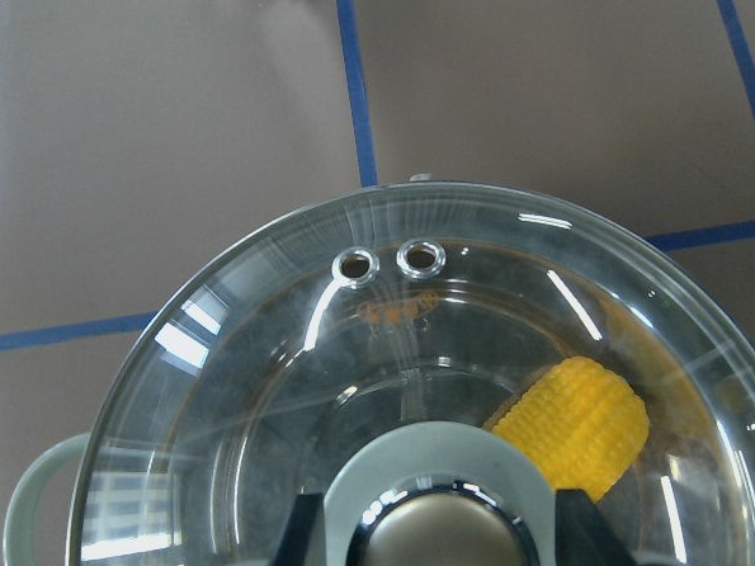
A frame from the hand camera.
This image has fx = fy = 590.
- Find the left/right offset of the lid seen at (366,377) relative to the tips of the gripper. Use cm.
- 2.5 cm to the left.
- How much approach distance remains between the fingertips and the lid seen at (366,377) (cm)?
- Estimated 10.5 cm.
